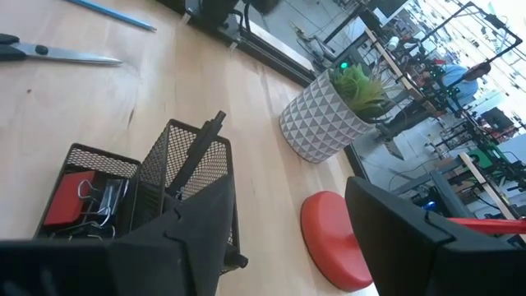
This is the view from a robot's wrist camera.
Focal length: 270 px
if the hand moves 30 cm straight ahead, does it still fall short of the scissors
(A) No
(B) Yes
A
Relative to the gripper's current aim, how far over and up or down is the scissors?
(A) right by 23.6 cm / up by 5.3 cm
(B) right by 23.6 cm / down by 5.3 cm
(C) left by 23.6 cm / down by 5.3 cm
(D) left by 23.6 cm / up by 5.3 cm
D
